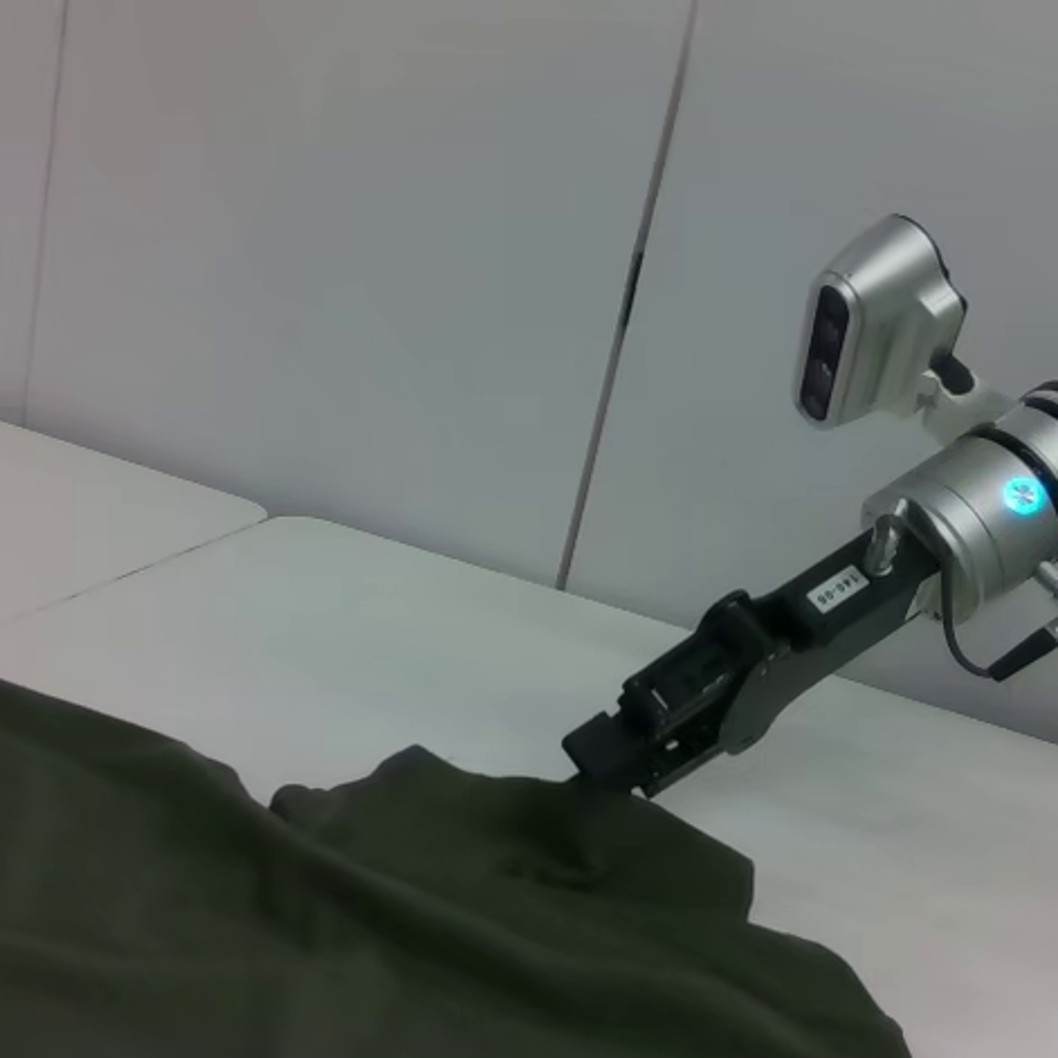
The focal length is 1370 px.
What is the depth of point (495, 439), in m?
0.82
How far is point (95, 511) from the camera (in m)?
0.77
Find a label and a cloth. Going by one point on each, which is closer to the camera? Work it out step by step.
Label: at (850, 582), depth ≈ 51.6 cm
Cloth: at (32, 888), depth ≈ 41.4 cm
Comparison: 41.4 < 51.6
Closer: cloth
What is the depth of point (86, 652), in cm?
59.1
